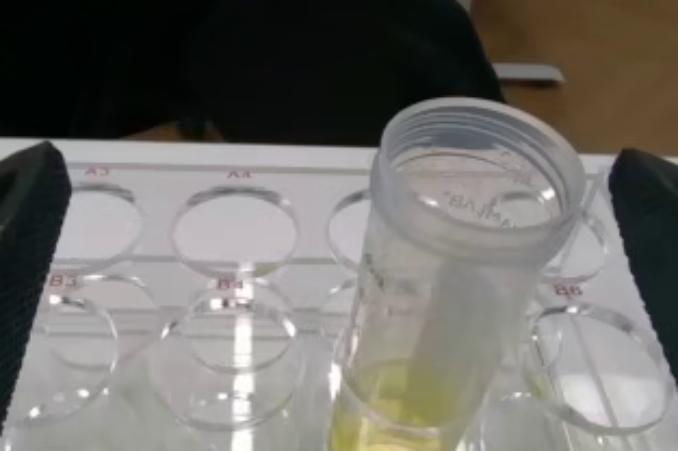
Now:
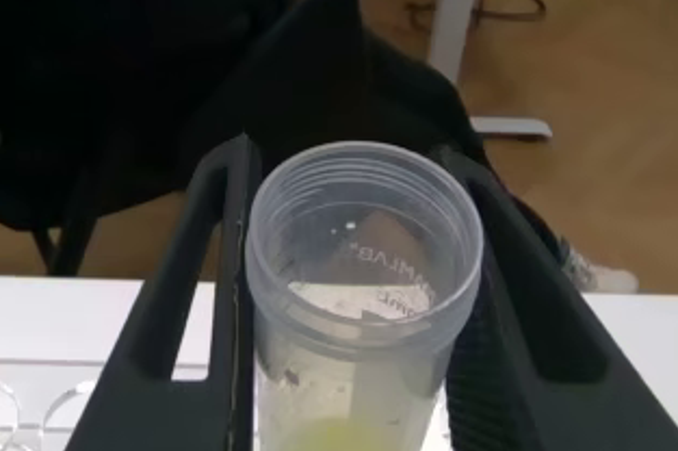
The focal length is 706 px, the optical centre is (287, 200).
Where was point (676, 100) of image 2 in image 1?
out of view
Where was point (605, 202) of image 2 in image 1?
[619, 148]
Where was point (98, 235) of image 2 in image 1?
hidden
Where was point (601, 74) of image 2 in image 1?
[614, 21]
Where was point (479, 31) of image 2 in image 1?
out of view
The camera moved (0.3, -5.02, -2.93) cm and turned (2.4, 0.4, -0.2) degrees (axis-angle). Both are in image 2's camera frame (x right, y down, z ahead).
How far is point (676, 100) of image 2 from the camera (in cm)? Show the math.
Same point in image 1: out of view, so can't triangulate
Estimated depth ≈ 184.3 cm
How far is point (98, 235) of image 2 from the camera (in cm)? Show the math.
Same point in image 1: hidden, so can't triangulate
Estimated depth ≈ 138.8 cm
